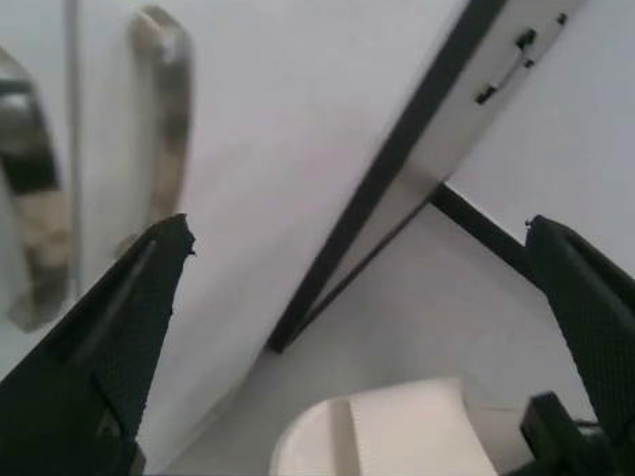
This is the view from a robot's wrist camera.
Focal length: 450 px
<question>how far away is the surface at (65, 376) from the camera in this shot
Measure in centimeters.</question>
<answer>7.5 cm</answer>
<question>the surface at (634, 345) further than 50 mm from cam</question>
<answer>Yes</answer>
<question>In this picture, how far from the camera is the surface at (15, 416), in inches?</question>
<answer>2.7 in</answer>
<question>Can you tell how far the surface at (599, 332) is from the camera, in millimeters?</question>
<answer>90 mm</answer>
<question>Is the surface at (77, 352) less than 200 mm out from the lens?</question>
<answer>Yes</answer>
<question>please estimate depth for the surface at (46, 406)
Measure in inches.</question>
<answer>2.8 in</answer>
